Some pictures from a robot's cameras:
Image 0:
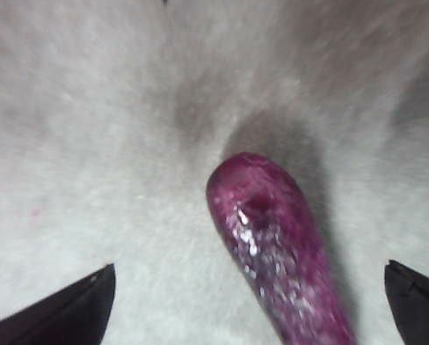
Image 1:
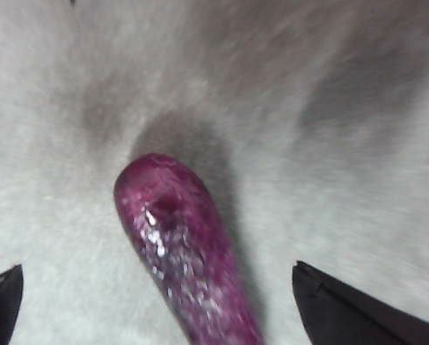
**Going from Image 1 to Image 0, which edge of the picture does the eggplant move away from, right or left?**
left

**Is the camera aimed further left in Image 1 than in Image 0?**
no

